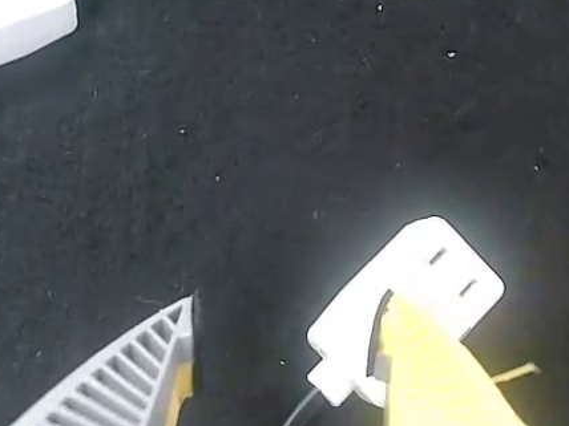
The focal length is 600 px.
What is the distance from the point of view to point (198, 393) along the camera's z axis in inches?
6.52

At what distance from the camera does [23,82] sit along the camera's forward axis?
176mm

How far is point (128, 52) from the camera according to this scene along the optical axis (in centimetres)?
18.5

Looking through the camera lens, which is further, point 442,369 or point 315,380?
point 315,380

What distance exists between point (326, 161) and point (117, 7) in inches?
3.15

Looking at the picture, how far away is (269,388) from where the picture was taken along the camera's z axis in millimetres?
170

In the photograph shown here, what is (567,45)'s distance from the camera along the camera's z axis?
21.9 centimetres

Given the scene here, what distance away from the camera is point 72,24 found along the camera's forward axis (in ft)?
0.586

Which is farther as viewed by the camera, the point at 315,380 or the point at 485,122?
the point at 485,122

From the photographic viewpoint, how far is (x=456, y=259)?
0.166 m

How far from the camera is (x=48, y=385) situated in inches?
6.22

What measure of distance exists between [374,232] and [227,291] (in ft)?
0.161

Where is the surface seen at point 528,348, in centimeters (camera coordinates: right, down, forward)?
(7.5, 4.2, 19.0)

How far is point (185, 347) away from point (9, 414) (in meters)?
0.072

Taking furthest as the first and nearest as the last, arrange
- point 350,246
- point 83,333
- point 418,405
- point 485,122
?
point 485,122
point 350,246
point 83,333
point 418,405

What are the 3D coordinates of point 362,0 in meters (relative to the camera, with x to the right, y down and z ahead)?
(0.026, -0.071, 0.206)

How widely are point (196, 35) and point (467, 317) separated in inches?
4.60

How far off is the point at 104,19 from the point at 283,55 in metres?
0.056

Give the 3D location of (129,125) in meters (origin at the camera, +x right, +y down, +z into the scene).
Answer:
(-0.046, -0.026, 0.179)

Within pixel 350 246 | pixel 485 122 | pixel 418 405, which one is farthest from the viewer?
pixel 485 122

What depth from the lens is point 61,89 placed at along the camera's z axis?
0.178 meters

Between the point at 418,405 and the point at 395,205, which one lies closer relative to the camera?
the point at 418,405

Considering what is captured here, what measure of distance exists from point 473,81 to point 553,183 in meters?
0.043
